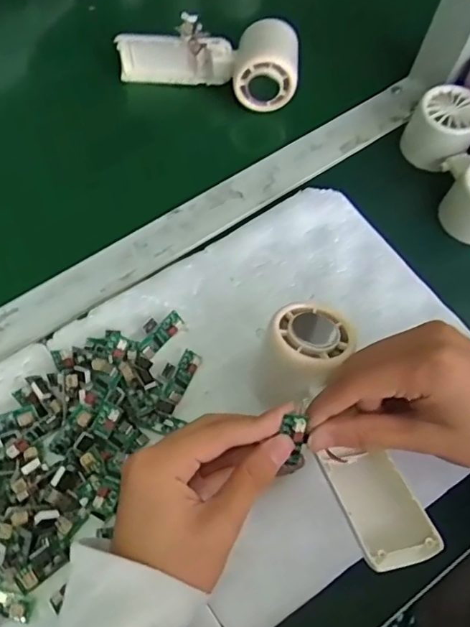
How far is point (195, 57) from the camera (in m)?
0.477
